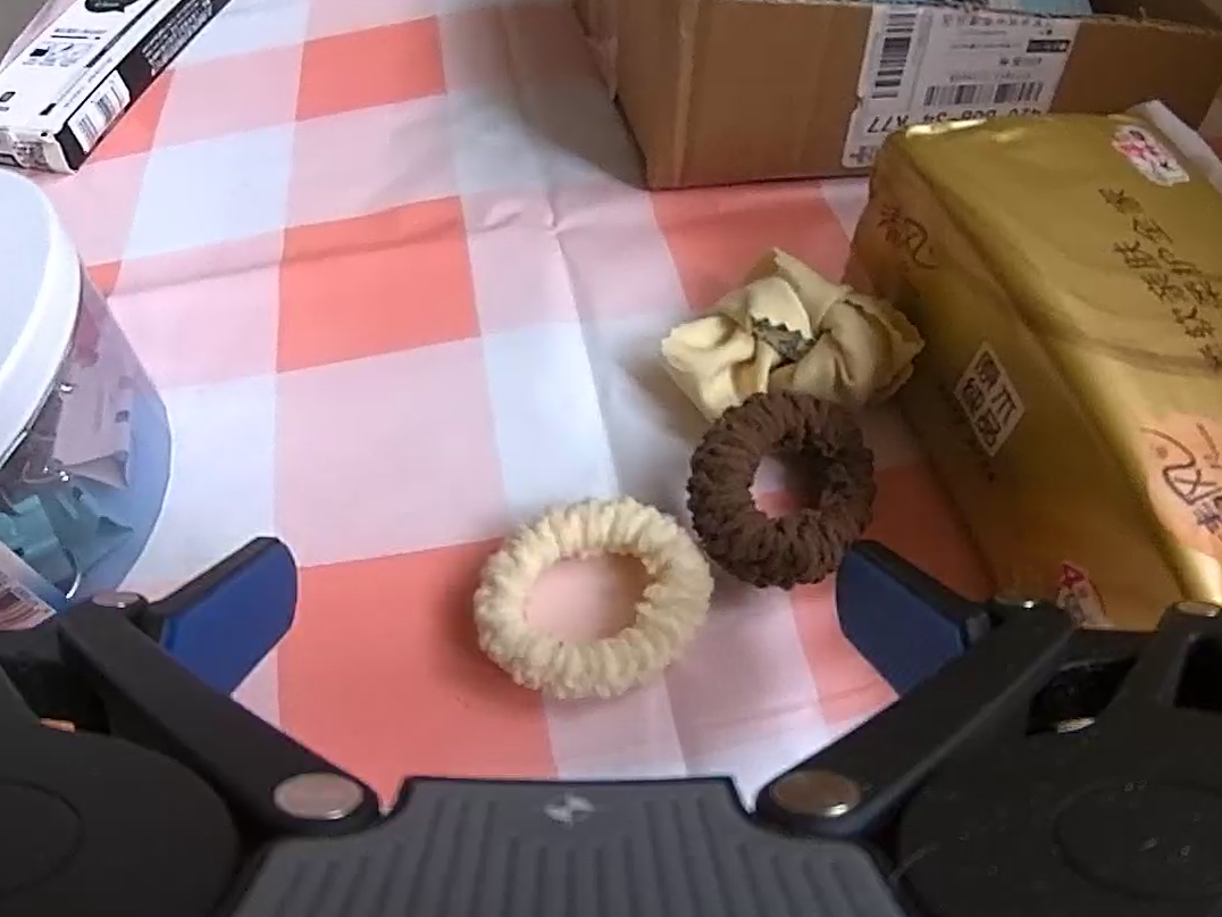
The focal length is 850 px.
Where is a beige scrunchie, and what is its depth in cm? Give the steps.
Position in the image: (794, 328)
Edge pixels: (711, 419), (864, 295)
Size in pixels = sqrt((864 - 711)^2 + (419 - 295)^2) = 197 px
Real size: about 4.7 cm
Depth = focal length * real size / size in pixels = 850 * 4.7 / 197 = 20.3 cm
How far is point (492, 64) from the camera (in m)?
0.298
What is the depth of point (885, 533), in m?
0.182
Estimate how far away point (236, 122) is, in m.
0.284
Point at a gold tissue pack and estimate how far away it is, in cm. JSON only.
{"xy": [1129, 400], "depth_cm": 13.1}
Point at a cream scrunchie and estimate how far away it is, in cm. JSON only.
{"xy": [561, 667], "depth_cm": 15.3}
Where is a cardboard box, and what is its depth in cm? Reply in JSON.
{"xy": [731, 88], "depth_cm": 21.9}
